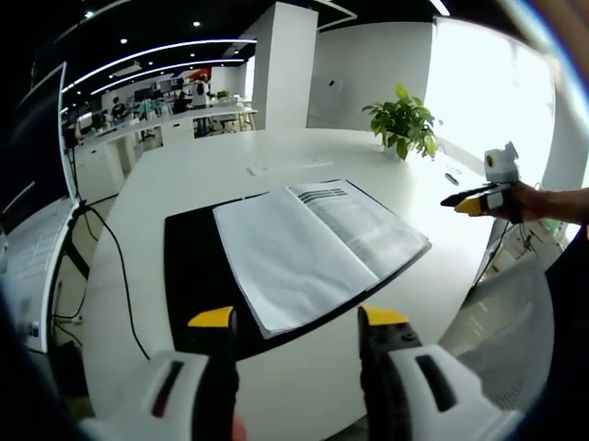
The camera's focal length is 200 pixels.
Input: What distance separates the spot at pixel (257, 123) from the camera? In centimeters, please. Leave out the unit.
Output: 279.5
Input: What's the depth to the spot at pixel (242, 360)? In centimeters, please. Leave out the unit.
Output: 17.0
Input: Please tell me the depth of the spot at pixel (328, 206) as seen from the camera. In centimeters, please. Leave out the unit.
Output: 41.1
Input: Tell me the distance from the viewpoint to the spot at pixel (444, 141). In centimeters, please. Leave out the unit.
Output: 167.9
